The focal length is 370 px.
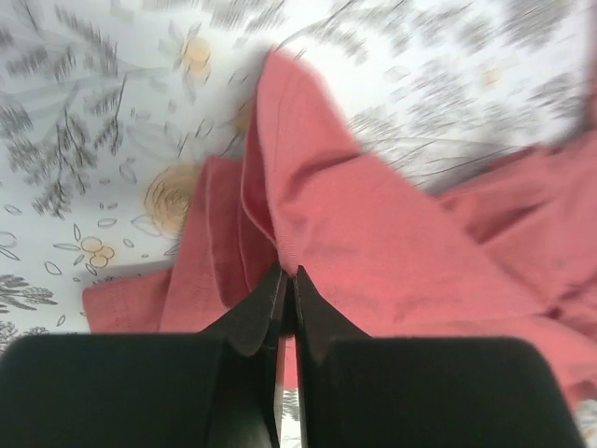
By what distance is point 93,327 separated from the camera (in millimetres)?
197

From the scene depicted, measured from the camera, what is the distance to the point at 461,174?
0.776 ft

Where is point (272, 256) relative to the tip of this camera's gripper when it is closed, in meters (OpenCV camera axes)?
(-0.008, -0.004, 0.035)

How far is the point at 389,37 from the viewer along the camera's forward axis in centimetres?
18.9

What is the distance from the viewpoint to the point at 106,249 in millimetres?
187

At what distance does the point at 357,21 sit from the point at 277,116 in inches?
2.48

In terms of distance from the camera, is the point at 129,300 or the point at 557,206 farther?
the point at 557,206

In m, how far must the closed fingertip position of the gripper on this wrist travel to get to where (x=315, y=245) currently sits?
0.05

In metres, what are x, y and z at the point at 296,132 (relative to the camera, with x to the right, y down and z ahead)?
(0.002, -0.048, 0.183)

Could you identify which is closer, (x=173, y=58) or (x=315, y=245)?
(x=173, y=58)

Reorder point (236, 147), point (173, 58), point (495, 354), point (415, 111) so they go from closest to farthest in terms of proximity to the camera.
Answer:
point (495, 354)
point (173, 58)
point (236, 147)
point (415, 111)

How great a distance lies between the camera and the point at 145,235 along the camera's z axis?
0.625 feet

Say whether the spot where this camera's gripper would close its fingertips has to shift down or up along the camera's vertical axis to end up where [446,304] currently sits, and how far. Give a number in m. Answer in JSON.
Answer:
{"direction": "down", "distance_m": 0.032}

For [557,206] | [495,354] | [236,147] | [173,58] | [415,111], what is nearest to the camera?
[495,354]

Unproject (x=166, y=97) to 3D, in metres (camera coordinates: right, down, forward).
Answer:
(-0.058, -0.060, 0.169)

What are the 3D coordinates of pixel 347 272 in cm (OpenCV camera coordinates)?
(3.2, 2.6, 21.1)

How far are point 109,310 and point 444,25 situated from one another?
0.777 ft

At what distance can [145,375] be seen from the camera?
0.103ft

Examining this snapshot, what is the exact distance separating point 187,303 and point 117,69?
0.390ft

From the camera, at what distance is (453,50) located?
20.2cm

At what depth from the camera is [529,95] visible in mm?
229

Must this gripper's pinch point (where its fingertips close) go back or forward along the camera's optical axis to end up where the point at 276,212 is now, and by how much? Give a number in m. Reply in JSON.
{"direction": "forward", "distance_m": 0.028}

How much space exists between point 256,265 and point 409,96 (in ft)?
0.42

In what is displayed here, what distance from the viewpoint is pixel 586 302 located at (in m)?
0.28

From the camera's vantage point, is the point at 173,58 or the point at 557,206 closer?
the point at 173,58

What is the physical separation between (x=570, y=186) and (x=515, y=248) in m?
0.06
